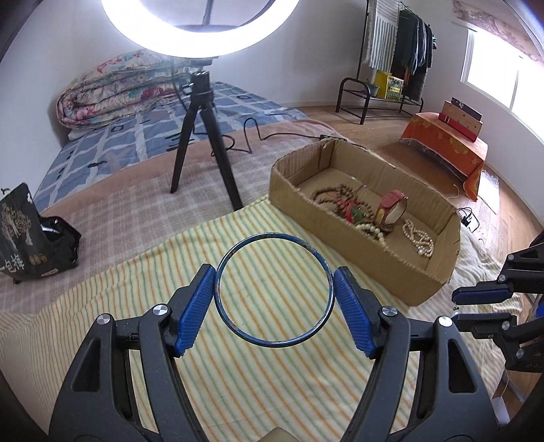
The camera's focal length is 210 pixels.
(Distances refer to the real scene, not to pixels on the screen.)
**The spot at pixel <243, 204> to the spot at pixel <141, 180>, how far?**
21.9 centimetres

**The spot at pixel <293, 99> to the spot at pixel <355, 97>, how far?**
79.9 centimetres

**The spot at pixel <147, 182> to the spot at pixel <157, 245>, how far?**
16.8 centimetres

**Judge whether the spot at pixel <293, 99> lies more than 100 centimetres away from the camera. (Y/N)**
Y

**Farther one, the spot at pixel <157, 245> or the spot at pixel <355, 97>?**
The spot at pixel <355, 97>

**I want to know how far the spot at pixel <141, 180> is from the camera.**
34.5 centimetres

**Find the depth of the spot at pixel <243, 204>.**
31.2 centimetres

